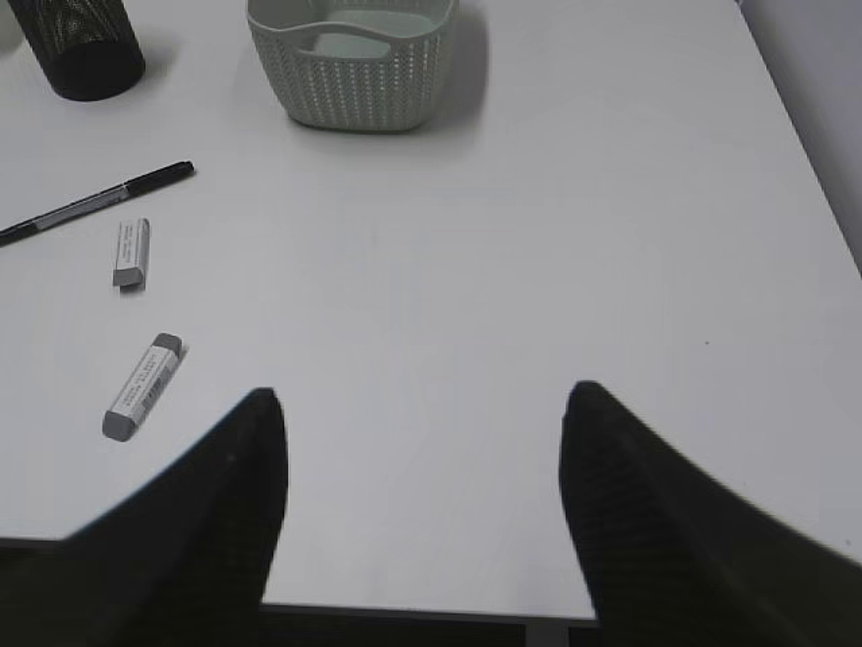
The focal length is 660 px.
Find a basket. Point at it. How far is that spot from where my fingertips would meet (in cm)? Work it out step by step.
Where the fingertips would meet: at (427, 437), depth ≈ 12.1 cm
Basket: at (352, 82), depth ≈ 48.0 cm
Ahead = object depth - fingertip depth = 48.0 - 12.1 = 35.9 cm
Right of the fingertips ≈ -5.8 cm
Down from the fingertips ≈ -18.1 cm
Straight-line distance = √(ahead² + right² + down²) = √(35.9² + (-5.8)² + (-18.1)²) = 40.6 cm
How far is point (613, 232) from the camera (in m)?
0.47
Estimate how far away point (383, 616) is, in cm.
31.9
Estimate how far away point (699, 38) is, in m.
0.61
